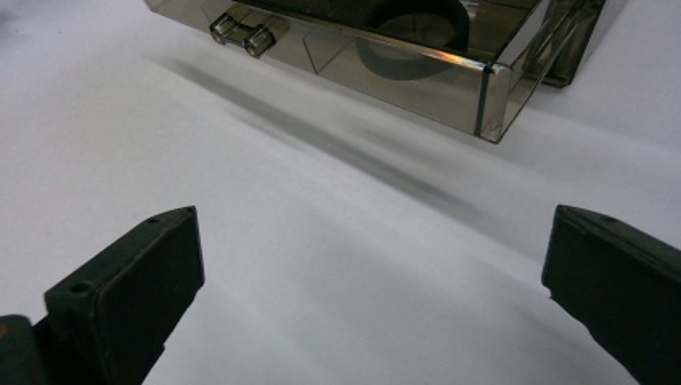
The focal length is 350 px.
> How much larger is the depth of the small latch at (240, 32) than that of the box wall at (378, 64)? Reply in plain English.
How much farther the small latch at (240, 32) is than the box wall at (378, 64) from the camera: 3.3 centimetres.
> How far away does the surface at (445, 194) sit from the point where this was shot? Reply in plain English.
Relative to the camera, the surface at (445, 194) sits at a depth of 14.0 centimetres.
> need distance the surface at (77, 84) to the surface at (464, 238)
Reply in plain English.
The surface at (77, 84) and the surface at (464, 238) sit about 28.7 centimetres from each other.
> Work out how far the surface at (556, 108) is from the camera's viewpoint. Reply in plain English.
From the viewpoint of this photo, the surface at (556, 108) is 15.4 centimetres away.
> the depth at the surface at (77, 84)? Reply in plain English.
As far as I can tell, the surface at (77, 84) is 25.5 centimetres from the camera.
> How far off is the surface at (411, 175) from whoever took this picture? Reply in plain English.
In camera coordinates, the surface at (411, 175) has a depth of 14.9 centimetres.
